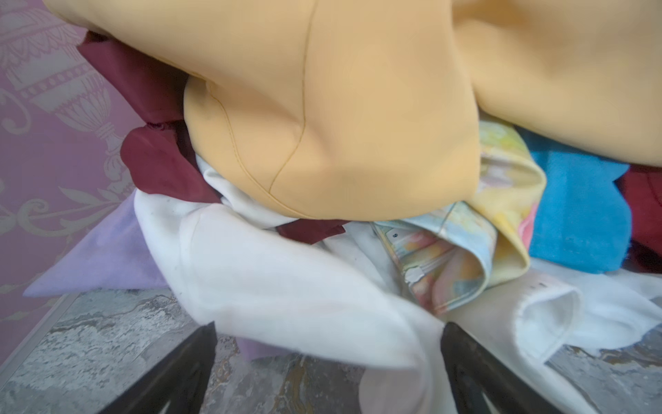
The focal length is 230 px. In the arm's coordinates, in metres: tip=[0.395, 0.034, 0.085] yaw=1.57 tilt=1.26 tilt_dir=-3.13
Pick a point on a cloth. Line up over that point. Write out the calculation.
Cloth: at (582, 227)
Spot straight below the gripper: (328, 378)
Gap right in the picture ≈ 0.155 m
Gap up in the picture ≈ 0.058 m
Picture right, in the arm's axes = (cos(yaw), sin(yaw)) = (cos(1.57), sin(1.57)) = (0.001, 1.000)
Picture up, in the arm's axes = (-sin(yaw), cos(yaw)) = (-1.000, 0.001)
Move = gap right · picture right + gap up · picture up = 0.155 · (0.001, 1.000) + 0.058 · (-1.000, 0.001) = (-0.058, 0.155) m
Goal = tip + move = (0.395, 0.034) + (-0.058, 0.155) = (0.337, 0.189) m
Distance to move = √((-0.058)² + 0.155²) = 0.165 m
Lined up before the move (within 0.02 m)? 0.165 ≥ 0.02, so no
